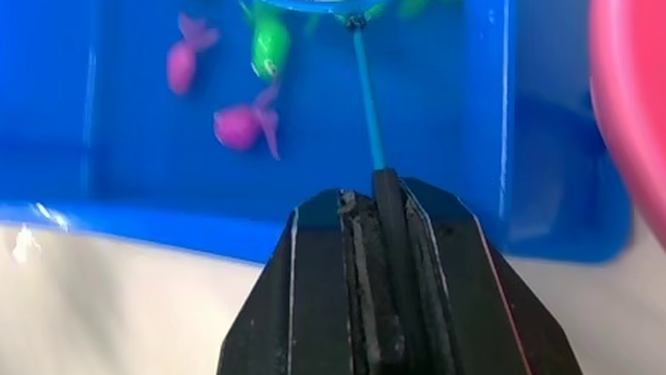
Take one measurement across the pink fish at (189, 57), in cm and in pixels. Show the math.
Real size ≈ 3.6 cm
Edge pixels: (178, 94), (201, 19)
Apparent size = √((201 − 178)² + (94 − 19)²) = 78 px
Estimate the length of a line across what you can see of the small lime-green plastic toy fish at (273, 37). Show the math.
Real size ≈ 1.5 cm
Edge pixels: (252, 42), (290, 34)
Apparent size = √((290 − 252)² + (42 − 34)²) = 39 px
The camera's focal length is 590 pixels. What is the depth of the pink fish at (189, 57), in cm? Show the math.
Distance = focal length × real size / apparent size = 590 × 3.6 / 78 = 27.2 cm
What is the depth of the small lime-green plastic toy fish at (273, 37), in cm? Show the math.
Distance = focal length × real size / apparent size = 590 × 1.5 / 39 = 22.7 cm
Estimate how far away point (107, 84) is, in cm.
30.2
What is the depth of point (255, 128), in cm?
22.9
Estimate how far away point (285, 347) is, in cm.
6.1
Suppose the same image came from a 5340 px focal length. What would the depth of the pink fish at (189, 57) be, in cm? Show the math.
Distance = focal length × real size / apparent size = 5340 × 3.6 / 78 = 246.5 cm
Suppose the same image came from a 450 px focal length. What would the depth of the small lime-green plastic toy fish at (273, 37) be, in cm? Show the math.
Distance = focal length × real size / apparent size = 450 × 1.5 / 39 = 17.3 cm
